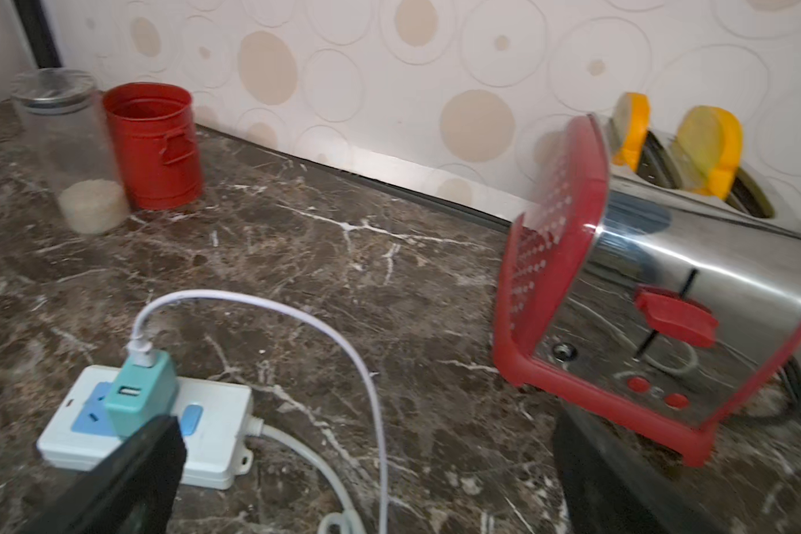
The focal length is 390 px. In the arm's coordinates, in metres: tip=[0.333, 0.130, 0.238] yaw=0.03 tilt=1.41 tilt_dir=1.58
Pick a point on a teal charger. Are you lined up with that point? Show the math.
Teal charger: at (140, 395)
Going straight down, the gripper lands: below the image
Error right in the image ≈ -0.126 m
Error up in the image ≈ 0.084 m
Image right, in the arm's axes = (cos(yaw), sin(yaw)) = (cos(0.03), sin(0.03)) = (1.000, 0.030)
Image up, in the arm's axes = (-sin(yaw), cos(yaw)) = (-0.030, 1.000)
Move = error right * image right + error up * image up = -0.126 * (1.000, 0.030) + 0.084 * (-0.030, 1.000) = (-0.129, 0.080) m
New position = tip + move = (0.333, 0.130) + (-0.129, 0.080) = (0.204, 0.210) m
Distance to move = sqrt((-0.129)^2 + 0.080^2) = 0.152 m
Lined up (within 0.02 m)? 0.152 >= 0.02, so no
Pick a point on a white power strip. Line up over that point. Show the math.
White power strip: at (212, 442)
Going straight down, the gripper lands: below the image
Error right in the image ≈ -0.086 m
Error up in the image ≈ 0.082 m
Image right, in the arm's axes = (cos(yaw), sin(yaw)) = (cos(0.03), sin(0.03)) = (1.000, 0.030)
Image up, in the arm's axes = (-sin(yaw), cos(yaw)) = (-0.030, 1.000)
Move = error right * image right + error up * image up = -0.086 * (1.000, 0.030) + 0.082 * (-0.030, 1.000) = (-0.088, 0.079) m
New position = tip + move = (0.333, 0.130) + (-0.088, 0.079) = (0.245, 0.209) m
Distance to move = sqrt((-0.088)^2 + 0.079^2) = 0.118 m
Lined up before moving (within 0.02 m)? 0.118 >= 0.02, so no
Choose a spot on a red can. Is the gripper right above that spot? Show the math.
Red can: at (155, 144)
Going straight down, the gripper lands: below the image
Error right in the image ≈ -0.225 m
Error up in the image ≈ 0.338 m
Image right, in the arm's axes = (cos(yaw), sin(yaw)) = (cos(0.03), sin(0.03)) = (1.000, 0.030)
Image up, in the arm's axes = (-sin(yaw), cos(yaw)) = (-0.030, 1.000)
Move = error right * image right + error up * image up = -0.225 * (1.000, 0.030) + 0.338 * (-0.030, 1.000) = (-0.235, 0.331) m
New position = tip + move = (0.333, 0.130) + (-0.235, 0.331) = (0.098, 0.461) m
Distance to move = sqrt((-0.235)^2 + 0.331^2) = 0.406 m
Lined up (within 0.02 m)? 0.406 >= 0.02, so no
